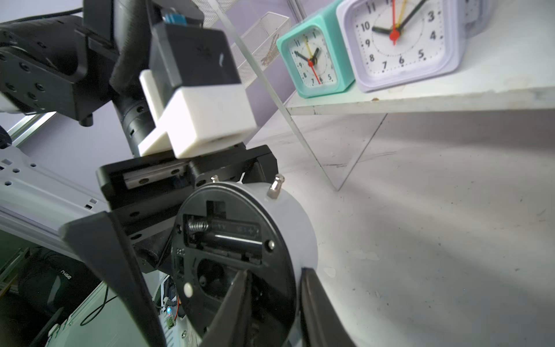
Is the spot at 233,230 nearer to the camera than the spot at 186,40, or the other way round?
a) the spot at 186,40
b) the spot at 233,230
a
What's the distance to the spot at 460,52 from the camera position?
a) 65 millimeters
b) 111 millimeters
b
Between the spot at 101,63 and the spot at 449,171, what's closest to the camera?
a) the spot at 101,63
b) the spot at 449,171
a
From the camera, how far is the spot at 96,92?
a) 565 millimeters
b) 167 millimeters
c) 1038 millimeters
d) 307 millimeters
b
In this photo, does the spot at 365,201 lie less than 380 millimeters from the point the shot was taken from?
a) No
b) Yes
b
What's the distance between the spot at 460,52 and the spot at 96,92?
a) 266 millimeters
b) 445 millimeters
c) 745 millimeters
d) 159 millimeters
a
